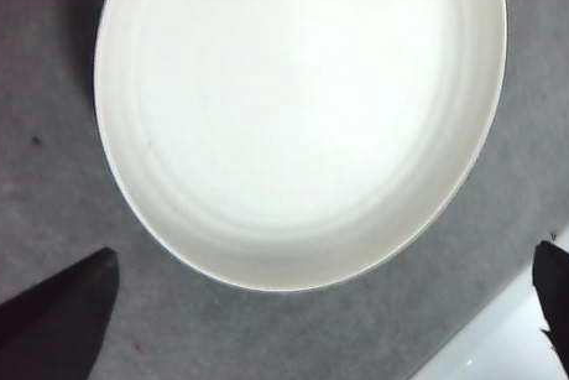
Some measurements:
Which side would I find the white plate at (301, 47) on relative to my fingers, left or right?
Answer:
Left, as far as I can tell.
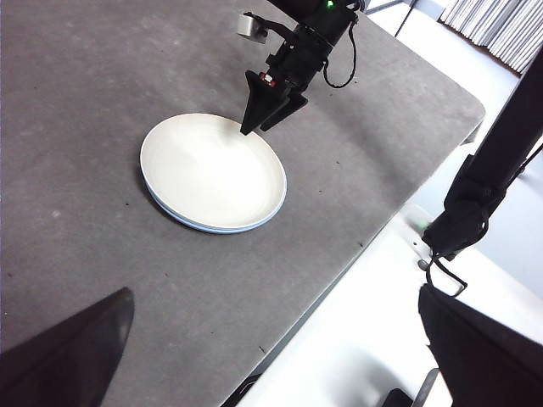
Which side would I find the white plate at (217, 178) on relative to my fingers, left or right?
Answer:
Left, as far as I can tell.
